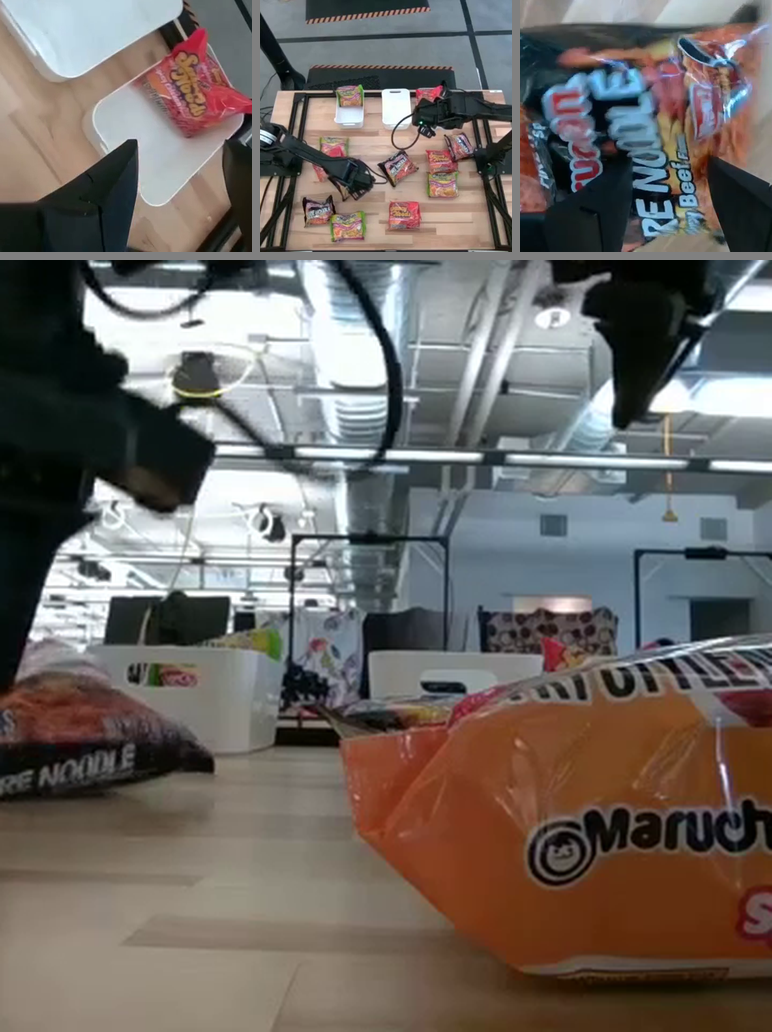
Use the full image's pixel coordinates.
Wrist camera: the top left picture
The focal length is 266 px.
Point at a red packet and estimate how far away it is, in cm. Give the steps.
Position in the image: (194, 89)
Opposite edges: (170, 53), (220, 121)
Size in the image = sqrt((220 - 170)^2 + (121 - 53)^2) = 84 px
Actual size ≈ 11.1 cm
Depth = focal length * actual size / size in the image = 266 * 11.1 / 84 = 35.1 cm
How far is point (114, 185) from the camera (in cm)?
6.8
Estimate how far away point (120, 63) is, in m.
0.385
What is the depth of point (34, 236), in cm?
3.6
